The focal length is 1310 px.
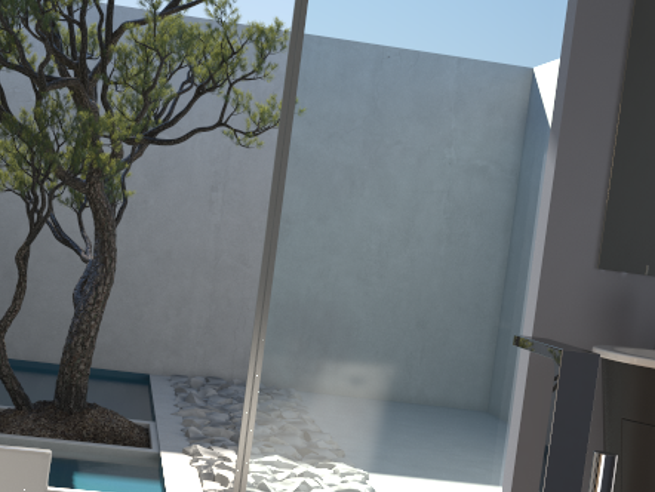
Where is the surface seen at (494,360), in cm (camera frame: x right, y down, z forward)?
(56, 39, 439)

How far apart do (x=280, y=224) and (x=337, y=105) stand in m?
0.43

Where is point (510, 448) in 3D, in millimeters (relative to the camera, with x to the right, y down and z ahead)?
(610, 674, 4355)

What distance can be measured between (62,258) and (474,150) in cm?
611

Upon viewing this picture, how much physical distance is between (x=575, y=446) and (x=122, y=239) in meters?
8.46

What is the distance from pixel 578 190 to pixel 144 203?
6.12 meters

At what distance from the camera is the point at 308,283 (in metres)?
4.29

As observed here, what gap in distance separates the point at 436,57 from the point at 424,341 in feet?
3.08

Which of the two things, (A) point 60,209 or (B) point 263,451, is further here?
(A) point 60,209

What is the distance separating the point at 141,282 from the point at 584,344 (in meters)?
6.14

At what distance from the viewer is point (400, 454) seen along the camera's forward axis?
4352 millimetres

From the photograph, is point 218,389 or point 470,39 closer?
point 470,39

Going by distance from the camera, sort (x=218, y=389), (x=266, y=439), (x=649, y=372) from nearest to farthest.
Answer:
1. (x=649, y=372)
2. (x=266, y=439)
3. (x=218, y=389)

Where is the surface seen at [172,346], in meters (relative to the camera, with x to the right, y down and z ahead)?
(-1.19, 0.77, 10.06)

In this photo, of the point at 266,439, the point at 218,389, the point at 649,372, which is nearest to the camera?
the point at 649,372

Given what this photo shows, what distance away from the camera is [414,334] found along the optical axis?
4.35 meters

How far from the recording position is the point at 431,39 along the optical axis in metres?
4.34

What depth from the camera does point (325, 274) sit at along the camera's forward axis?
4.30 m

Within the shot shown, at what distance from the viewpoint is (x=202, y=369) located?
1010cm

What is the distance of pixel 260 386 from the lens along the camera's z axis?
427 centimetres

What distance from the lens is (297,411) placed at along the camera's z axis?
14.1 ft

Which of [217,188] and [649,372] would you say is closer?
[649,372]

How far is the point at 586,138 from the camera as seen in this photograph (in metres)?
4.30
